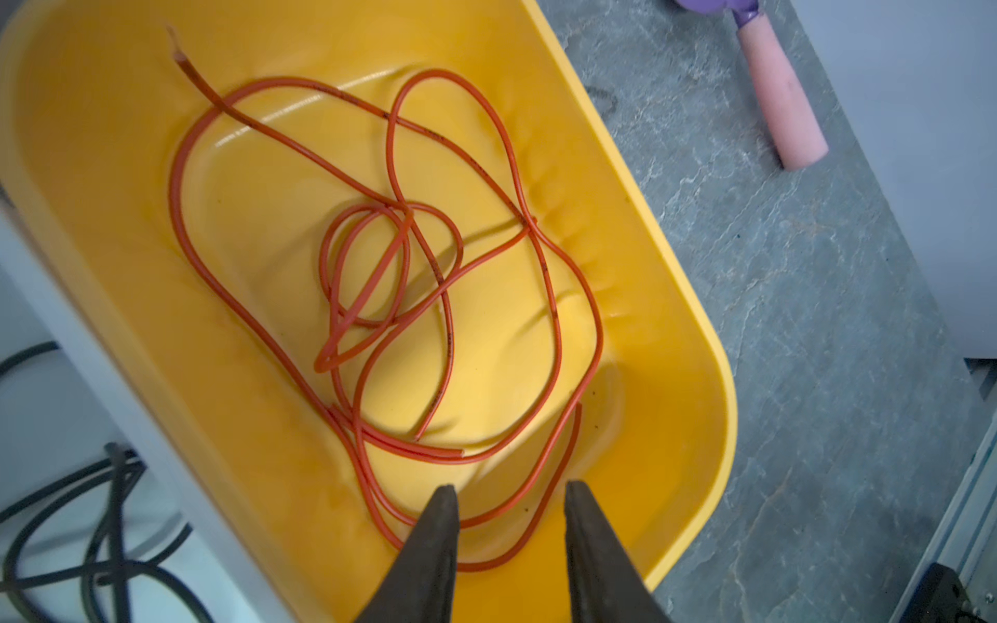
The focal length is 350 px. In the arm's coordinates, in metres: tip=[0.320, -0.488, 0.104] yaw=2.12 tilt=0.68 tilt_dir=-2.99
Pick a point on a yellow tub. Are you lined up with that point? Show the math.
Yellow tub: pixel (102, 105)
Where the gripper would land if lowered straight down: (452, 446)
Gap right in the image ≈ -0.115 m
Gap up in the image ≈ 0.108 m
Image right, in the arm's axes = (cos(yaw), sin(yaw)) = (cos(2.12), sin(2.12)) = (-0.522, 0.853)
Image up, in the arm's axes = (-sin(yaw), cos(yaw)) = (-0.853, -0.522)
Move = gap right × image right + gap up × image up = -0.115 × (-0.522, 0.853) + 0.108 × (-0.853, -0.522) = (-0.032, -0.154) m
Target = tip + move = (0.320, -0.488) + (-0.032, -0.154) = (0.288, -0.642) m
Distance to move = √((-0.032)² + (-0.154)²) = 0.157 m
Lined up (within 0.02 m)? 0.157 ≥ 0.02, so no
